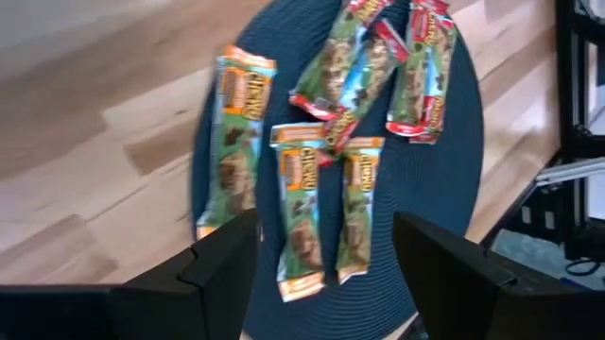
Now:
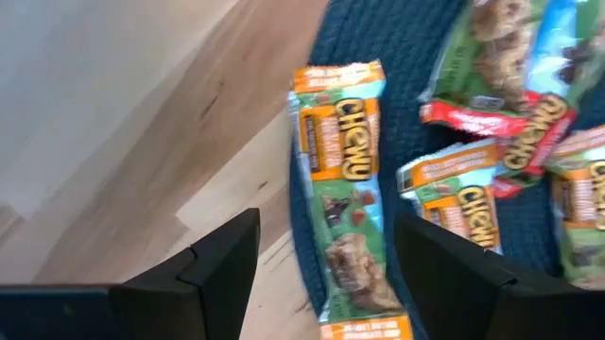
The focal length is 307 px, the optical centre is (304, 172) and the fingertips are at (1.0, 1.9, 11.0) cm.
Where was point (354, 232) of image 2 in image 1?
[242, 152]
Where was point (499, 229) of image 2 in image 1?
[318, 181]
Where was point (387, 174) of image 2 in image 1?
[266, 125]
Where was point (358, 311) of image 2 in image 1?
[230, 213]
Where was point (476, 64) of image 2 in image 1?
[321, 80]
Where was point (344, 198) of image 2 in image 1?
[241, 128]
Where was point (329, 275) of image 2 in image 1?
[216, 184]
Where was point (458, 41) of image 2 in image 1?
[315, 65]
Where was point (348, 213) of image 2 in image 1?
[241, 139]
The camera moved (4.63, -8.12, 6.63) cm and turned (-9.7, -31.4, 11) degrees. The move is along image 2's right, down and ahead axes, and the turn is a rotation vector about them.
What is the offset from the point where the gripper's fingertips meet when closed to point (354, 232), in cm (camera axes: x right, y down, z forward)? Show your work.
In image 1: (242, 152)
Lens distortion: small
Corrected for the turn = (242, 152) rotated by (9.7, 31.4, -11) degrees = (407, 92)
Shift in y = 92 - 232 = -140 px
Pixels from centre = 92 - 172 = -80 px
Depth = (focal length · move down - pixels from centre · move ahead) / shift = (307 · (-8.12) - (-80) · 6.63) / (-140) = (-2492.84 - (-530.4)) / (-140) = -1962.44 / (-140) = 14.0 cm
Right of the camera = (x - centre x) · depth / focal length = (354 - 304) · 14.0 / 307 = 2.3 cm
Down from the camera = (y - centre y) · depth / focal length = (232 - 172) · 14.0 / 307 = 2.7 cm
Offset = (right, down, depth) - fingertips = (2.3, 2.7, 14.0) - (1.0, 1.9, 11.0) = (1.3, 0.8, 3.0) cm
Is that point where the fingertips would close? no
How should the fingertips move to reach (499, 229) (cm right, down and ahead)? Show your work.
In image 1: (318, 181)
Lens distortion: small
Corrected for the turn = (318, 181) rotated by (9.7, 31.4, -11) degrees = (508, 102)
Shift in y = 102 - 229 = -127 px
Pixels from centre = 102 - 172 = -70 px
Depth = (focal length · move down - pixels from centre · move ahead) / shift = (307 · (-8.12) - (-70) · 6.63) / (-127) = (-2492.84 - (-464.1)) / (-127) = -2028.74 / (-127) = 16.0 cm
Right of the camera = (x - centre x) · depth / focal length = (499 - 304) · 16.0 / 307 = 10.2 cm
Down from the camera = (y - centre y) · depth / focal length = (229 - 172) · 16.0 / 307 = 3.0 cm
Offset = (right, down, depth) - fingertips = (10.2, 3.0, 16.0) - (1.0, 1.9, 11.0) = (9.2, 1.1, 5.0) cm
Is that point where the fingertips would close? no
